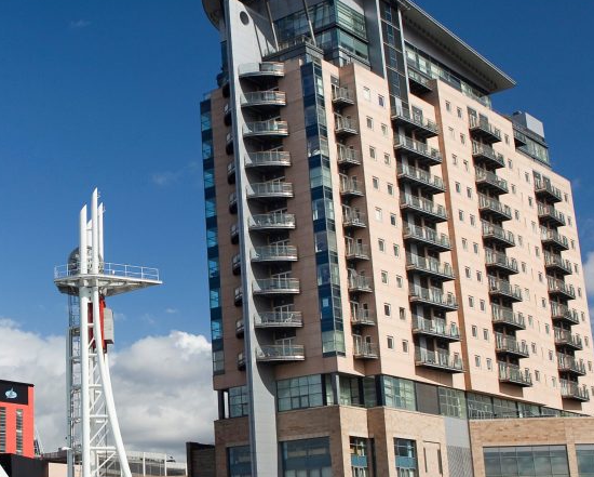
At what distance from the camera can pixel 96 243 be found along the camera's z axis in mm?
78456

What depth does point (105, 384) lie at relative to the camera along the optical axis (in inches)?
2924

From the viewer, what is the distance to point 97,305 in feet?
251

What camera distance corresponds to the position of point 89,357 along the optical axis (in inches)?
2986

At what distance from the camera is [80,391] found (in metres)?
75.8

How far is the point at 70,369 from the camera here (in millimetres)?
76828

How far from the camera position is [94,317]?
250ft
